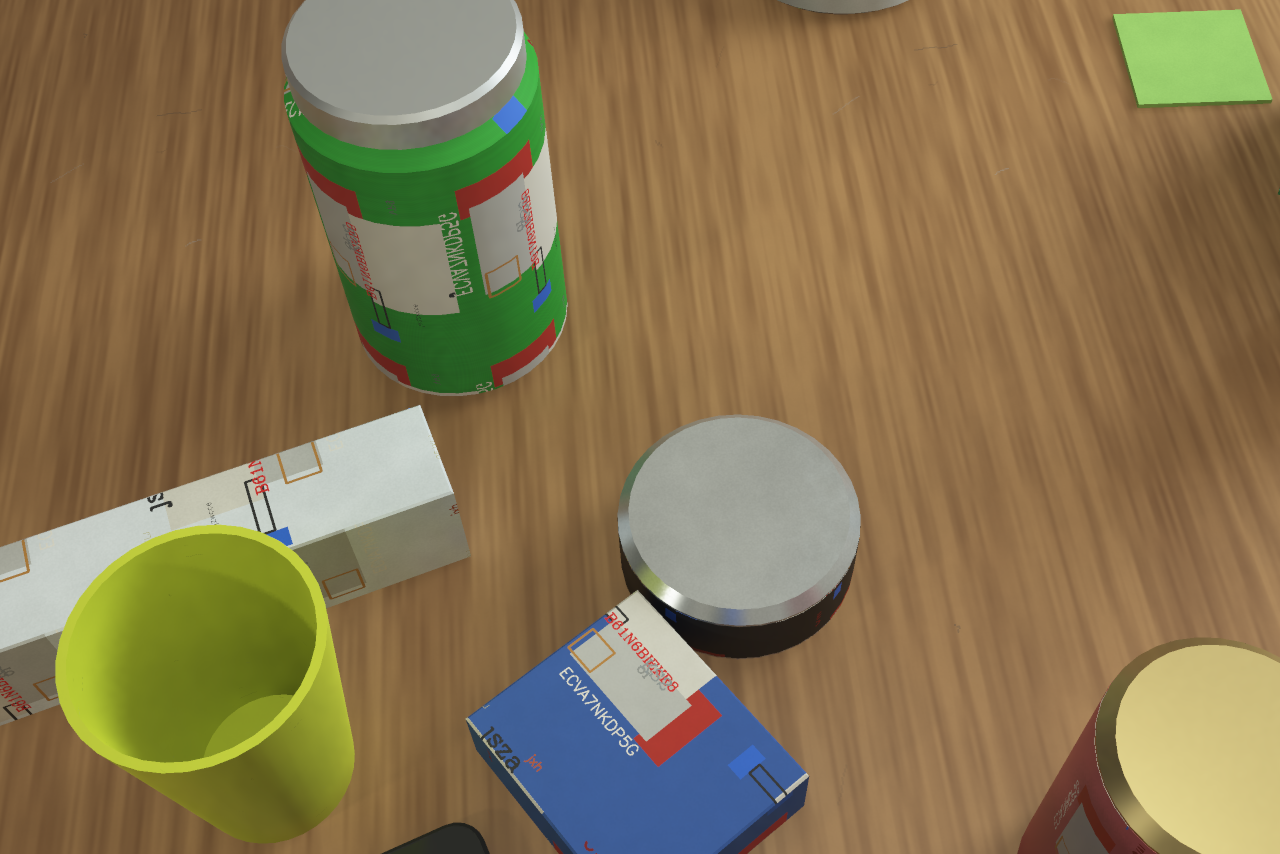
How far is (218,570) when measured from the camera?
1.482 feet

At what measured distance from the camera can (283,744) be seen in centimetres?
41.4

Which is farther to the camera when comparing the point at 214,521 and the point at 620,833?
the point at 214,521

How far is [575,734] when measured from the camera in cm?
47.1

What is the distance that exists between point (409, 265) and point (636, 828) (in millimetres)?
205

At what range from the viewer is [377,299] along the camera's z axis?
0.532 m

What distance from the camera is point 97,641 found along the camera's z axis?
0.433m

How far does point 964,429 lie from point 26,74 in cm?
46.7

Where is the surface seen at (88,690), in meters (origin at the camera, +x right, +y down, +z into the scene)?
(-0.160, 0.077, 0.425)

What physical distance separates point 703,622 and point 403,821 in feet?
0.394

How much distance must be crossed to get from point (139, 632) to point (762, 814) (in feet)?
0.660

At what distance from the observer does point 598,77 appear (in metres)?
0.678

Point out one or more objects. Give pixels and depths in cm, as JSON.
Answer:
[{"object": "tile", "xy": [1191, 59], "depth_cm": 66.8}, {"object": "box", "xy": [636, 746], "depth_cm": 46.8}]

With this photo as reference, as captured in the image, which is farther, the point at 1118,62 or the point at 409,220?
the point at 1118,62

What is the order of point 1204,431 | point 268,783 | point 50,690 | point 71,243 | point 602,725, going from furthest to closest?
point 71,243 > point 1204,431 > point 50,690 > point 602,725 > point 268,783

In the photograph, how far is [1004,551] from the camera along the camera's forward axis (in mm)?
535

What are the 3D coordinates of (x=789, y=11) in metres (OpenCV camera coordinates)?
(0.071, -0.199, 0.699)

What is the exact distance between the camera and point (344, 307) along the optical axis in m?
0.609
